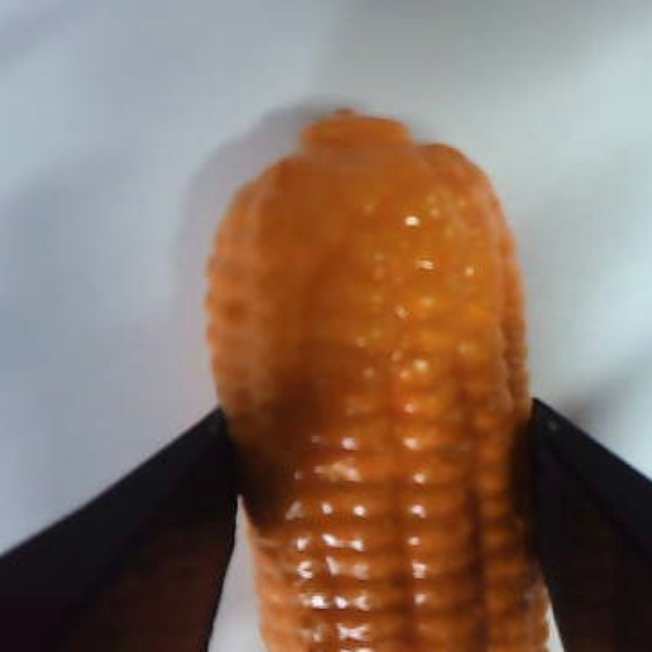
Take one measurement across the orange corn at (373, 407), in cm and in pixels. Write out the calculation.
Real size: about 4.4 cm
Edge pixels: (230, 419), (526, 396)
Size in pixels = sqrt((526 - 230)^2 + (419 - 396)^2) = 297 px
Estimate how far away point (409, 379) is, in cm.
10.8
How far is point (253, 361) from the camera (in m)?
0.113
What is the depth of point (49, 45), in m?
0.152
